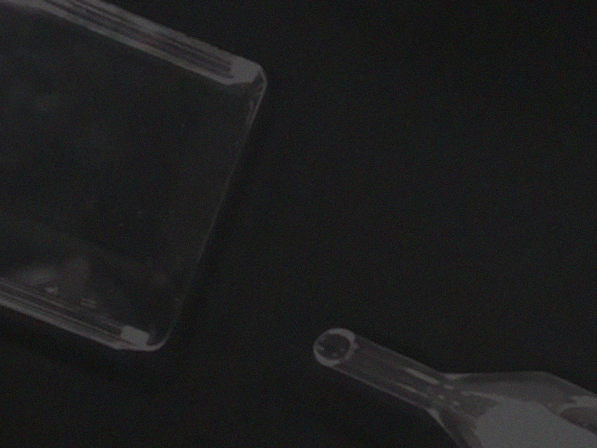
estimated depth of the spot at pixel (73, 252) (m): 0.316
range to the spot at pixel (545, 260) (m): 0.350
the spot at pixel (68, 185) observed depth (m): 0.323
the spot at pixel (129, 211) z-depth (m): 0.324
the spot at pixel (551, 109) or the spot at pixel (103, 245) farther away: spot at pixel (551, 109)
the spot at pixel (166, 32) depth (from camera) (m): 0.348
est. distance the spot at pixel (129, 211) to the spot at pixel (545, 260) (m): 0.127
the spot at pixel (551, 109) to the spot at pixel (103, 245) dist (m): 0.151
